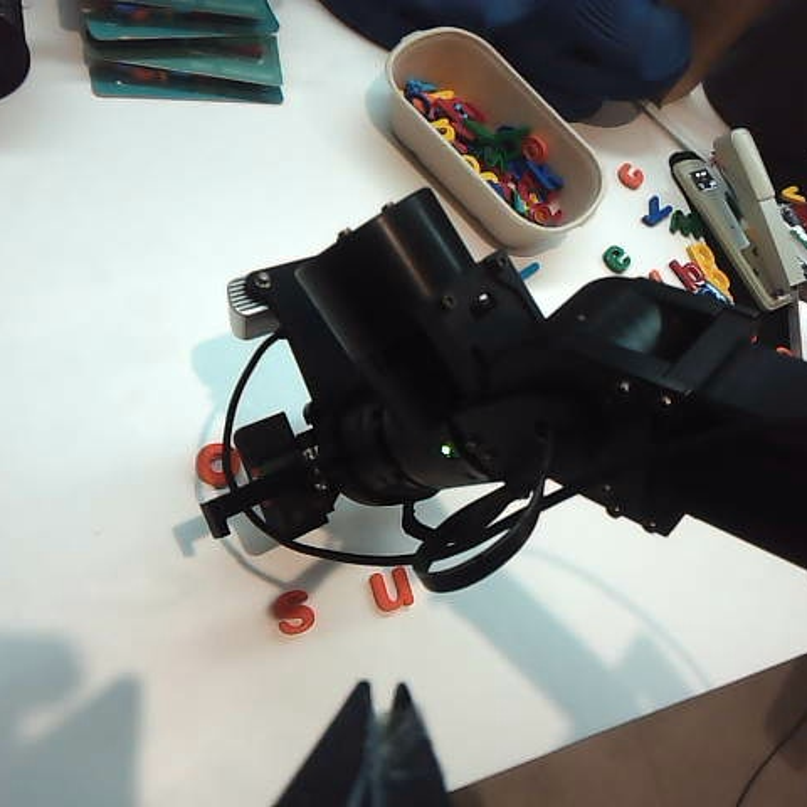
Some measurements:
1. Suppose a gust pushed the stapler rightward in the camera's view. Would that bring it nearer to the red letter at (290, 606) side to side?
no
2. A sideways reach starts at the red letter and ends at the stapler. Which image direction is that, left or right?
right
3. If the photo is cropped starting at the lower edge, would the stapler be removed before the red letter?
no
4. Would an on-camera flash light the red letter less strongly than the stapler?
no
